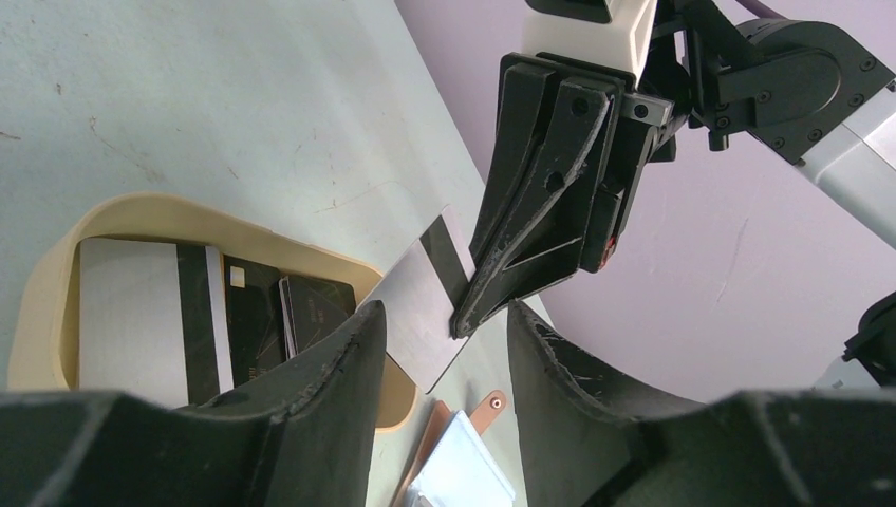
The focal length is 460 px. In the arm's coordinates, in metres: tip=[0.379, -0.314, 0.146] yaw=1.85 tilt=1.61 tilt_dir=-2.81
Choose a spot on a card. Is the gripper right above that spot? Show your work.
Card: at (407, 306)
Where the gripper would land: (200, 415)
Gap right in the image ≈ 0.009 m
Gap up in the image ≈ 0.018 m
Image right, in the arm's axes = (cos(yaw), sin(yaw)) = (cos(1.85), sin(1.85)) = (-0.276, 0.961)
Image up, in the arm's axes = (-sin(yaw), cos(yaw)) = (-0.961, -0.276)
Move = gap right × image right + gap up × image up = 0.009 × (-0.276, 0.961) + 0.018 × (-0.961, -0.276) = (-0.020, 0.004) m
Goal = tip + move = (0.379, -0.314) + (-0.020, 0.004) = (0.359, -0.310) m
Distance to move = √((-0.020)² + 0.004²) = 0.02040 m
Lined up (within 0.02 m)? 0.02040 ≥ 0.02, so no
